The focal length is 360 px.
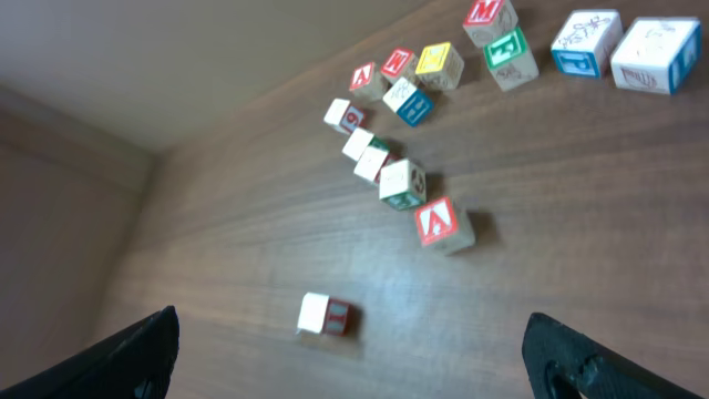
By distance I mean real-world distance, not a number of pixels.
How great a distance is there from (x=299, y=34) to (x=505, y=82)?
1.031ft

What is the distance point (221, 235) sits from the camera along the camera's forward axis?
53.8cm

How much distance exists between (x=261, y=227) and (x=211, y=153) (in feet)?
0.955

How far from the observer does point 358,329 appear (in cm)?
30.9

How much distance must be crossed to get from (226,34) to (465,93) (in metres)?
0.371

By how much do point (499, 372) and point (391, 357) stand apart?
0.083m

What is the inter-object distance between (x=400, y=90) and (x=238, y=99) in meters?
0.413

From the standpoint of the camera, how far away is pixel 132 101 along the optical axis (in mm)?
720

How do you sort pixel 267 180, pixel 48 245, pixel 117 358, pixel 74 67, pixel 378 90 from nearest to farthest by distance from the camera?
pixel 117 358 < pixel 378 90 < pixel 267 180 < pixel 74 67 < pixel 48 245

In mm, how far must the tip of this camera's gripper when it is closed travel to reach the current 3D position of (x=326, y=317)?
218

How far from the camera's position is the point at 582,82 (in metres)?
0.257

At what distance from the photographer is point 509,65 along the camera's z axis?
0.276 metres

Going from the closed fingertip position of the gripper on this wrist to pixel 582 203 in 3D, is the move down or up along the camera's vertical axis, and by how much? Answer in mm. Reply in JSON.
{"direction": "up", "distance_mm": 32}

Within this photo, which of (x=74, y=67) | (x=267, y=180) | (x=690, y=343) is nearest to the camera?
(x=690, y=343)

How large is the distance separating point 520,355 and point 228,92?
60.7 cm

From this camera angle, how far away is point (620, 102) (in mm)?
235

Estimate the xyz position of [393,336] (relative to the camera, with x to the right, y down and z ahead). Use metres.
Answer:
(0.034, 0.109, 0.284)

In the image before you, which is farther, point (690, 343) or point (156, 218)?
point (156, 218)

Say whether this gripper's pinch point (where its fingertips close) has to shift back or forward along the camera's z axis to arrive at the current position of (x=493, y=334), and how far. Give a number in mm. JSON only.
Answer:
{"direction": "forward", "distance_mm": 141}

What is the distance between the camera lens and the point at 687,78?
0.216 m

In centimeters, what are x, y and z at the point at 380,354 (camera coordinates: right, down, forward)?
(2.4, 12.4, 28.6)

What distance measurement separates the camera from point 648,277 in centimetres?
19.3

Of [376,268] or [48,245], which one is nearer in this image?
[376,268]

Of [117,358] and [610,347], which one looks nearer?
[117,358]

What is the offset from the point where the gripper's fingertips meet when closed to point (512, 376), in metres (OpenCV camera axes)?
(0.099, 0.075, 0.125)

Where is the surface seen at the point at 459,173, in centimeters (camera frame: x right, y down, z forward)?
(9.0, -2.1, 29.9)

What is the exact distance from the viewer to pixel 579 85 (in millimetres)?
257
